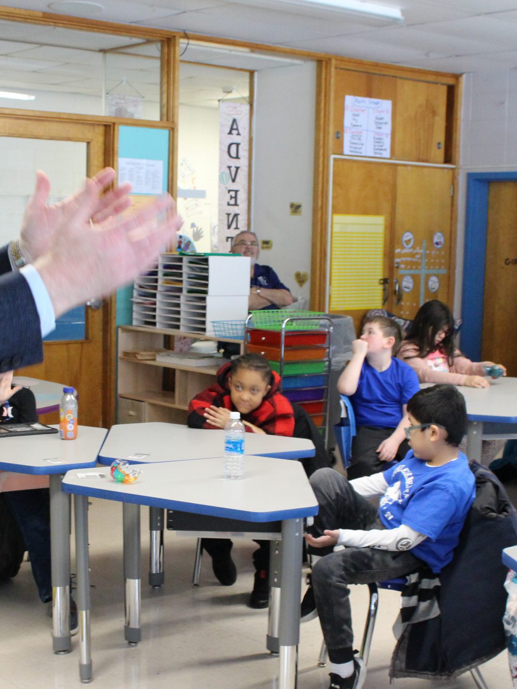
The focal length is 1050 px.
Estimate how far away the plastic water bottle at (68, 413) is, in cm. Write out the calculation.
Edge pixels: (68, 386), (68, 439)
True span ≈ 21.3 cm
Span in pixels = 439 - 386 = 53 px
Depth = focal length * true span / span in pixels = 1050 * 21.3 / 53 = 422.0 cm
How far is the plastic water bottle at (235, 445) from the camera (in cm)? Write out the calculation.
Edge pixels: (235, 411), (233, 479)
True span ≈ 23.4 cm
Span in pixels = sqrt((235 - 233)^2 + (479 - 411)^2) = 68 px
Depth = focal length * true span / span in pixels = 1050 * 23.4 / 68 = 361.3 cm
